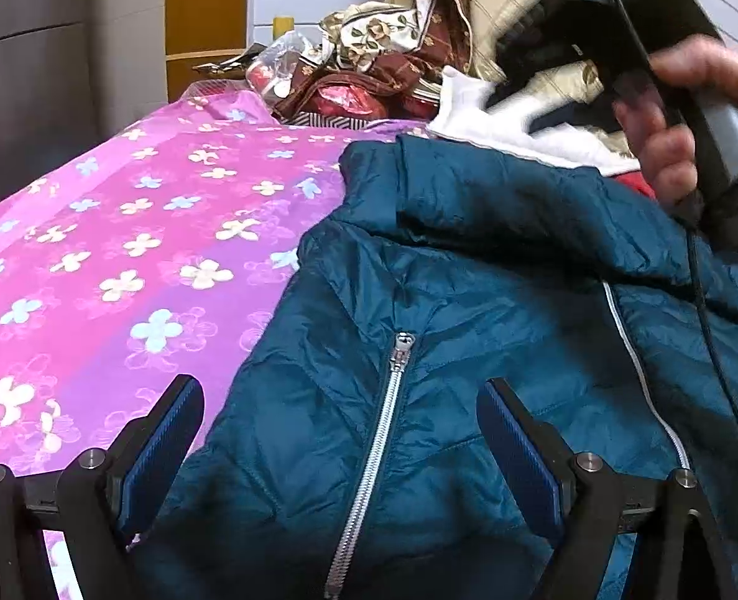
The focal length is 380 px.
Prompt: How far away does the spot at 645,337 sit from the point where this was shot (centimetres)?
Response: 24.5 centimetres

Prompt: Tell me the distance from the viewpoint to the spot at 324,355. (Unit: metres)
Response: 0.194 metres

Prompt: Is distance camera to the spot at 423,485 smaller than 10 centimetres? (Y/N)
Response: N

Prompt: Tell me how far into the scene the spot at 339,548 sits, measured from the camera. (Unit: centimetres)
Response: 12.6 centimetres

